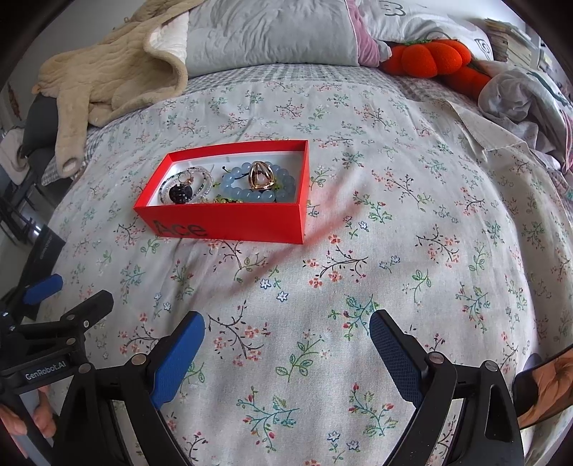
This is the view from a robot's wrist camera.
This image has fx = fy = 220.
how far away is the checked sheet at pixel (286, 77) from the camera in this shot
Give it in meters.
0.40 m

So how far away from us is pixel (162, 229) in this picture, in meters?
0.22 m

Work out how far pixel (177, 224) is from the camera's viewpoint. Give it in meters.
0.21 m

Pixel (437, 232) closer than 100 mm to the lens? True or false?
false

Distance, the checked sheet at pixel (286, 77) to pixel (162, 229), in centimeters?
44 cm

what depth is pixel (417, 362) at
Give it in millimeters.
65 mm

